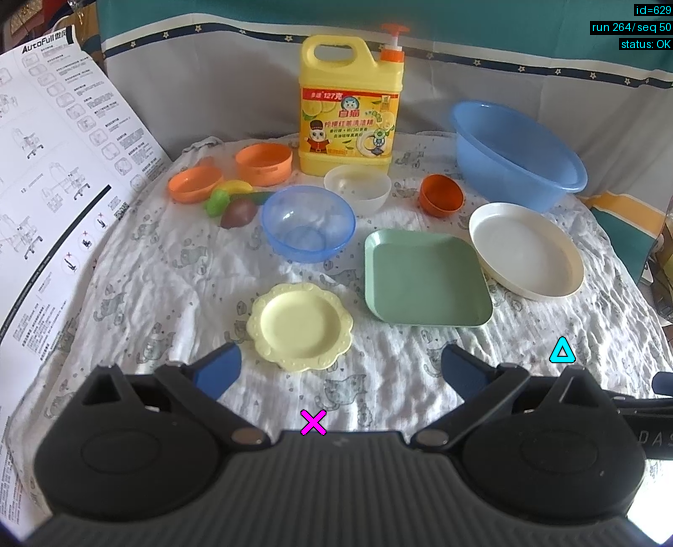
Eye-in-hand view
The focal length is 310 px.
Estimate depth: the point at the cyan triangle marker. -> ~28.3 centimetres
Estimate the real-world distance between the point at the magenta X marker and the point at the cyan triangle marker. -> ~28.2 centimetres
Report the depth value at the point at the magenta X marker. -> ~23.6 centimetres
